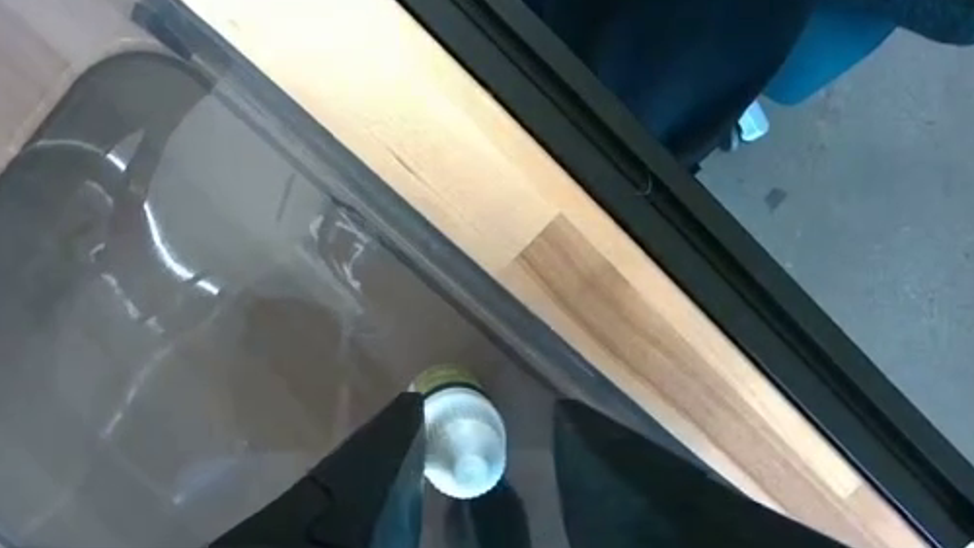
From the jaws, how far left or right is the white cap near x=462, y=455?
Close to 0.5 centimetres left.
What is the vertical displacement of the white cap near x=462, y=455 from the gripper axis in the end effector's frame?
You need 0.6 centimetres down.
